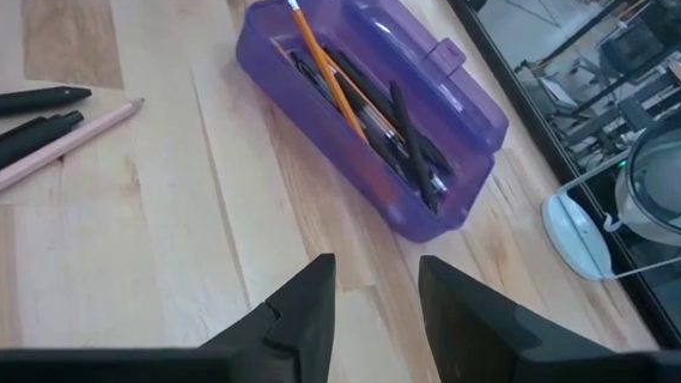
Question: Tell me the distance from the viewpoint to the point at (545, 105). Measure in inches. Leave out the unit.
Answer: 127.2

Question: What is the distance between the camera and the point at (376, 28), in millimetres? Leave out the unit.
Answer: 365

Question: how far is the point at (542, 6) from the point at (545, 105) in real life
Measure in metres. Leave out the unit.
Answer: 1.123

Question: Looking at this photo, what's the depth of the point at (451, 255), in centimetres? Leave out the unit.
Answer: 31.5

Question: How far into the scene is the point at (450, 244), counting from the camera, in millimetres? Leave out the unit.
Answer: 321

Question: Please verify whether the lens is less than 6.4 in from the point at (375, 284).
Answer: no

